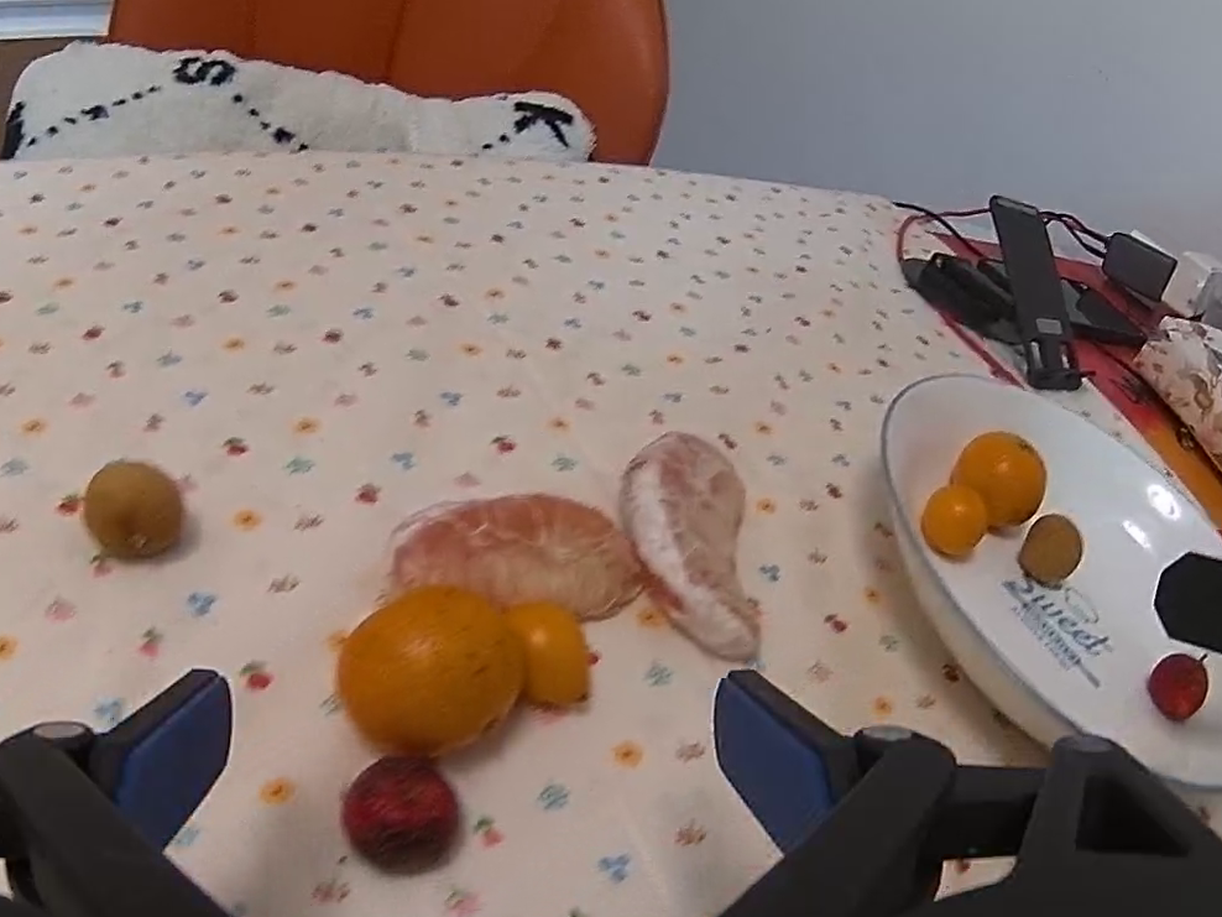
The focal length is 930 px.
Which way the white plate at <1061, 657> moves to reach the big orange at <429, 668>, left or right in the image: left.
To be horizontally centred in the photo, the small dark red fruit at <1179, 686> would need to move left.
